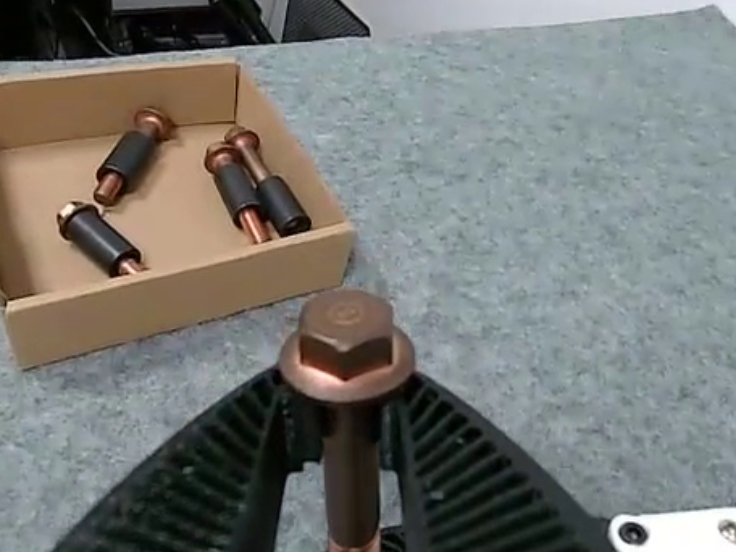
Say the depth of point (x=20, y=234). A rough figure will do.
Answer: ~14 inches
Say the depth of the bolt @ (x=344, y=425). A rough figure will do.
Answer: ~5 inches
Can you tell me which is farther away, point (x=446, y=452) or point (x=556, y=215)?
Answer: Point (x=556, y=215)
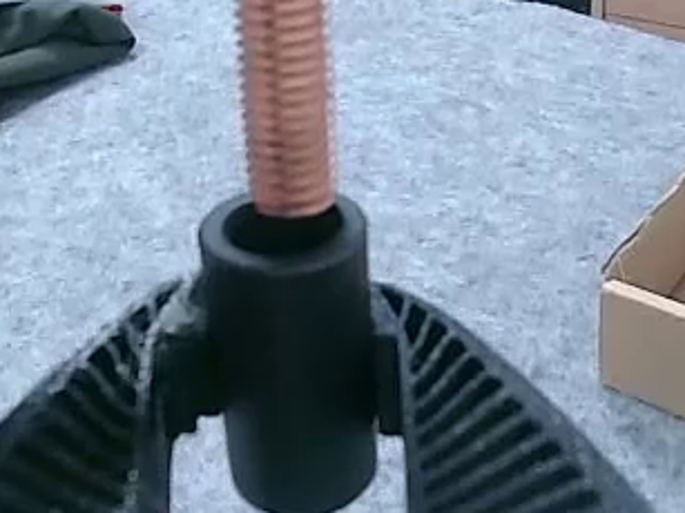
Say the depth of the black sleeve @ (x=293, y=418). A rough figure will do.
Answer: ~5 inches
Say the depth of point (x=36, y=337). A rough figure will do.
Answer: ~15 inches
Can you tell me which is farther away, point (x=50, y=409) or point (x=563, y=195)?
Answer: Point (x=563, y=195)
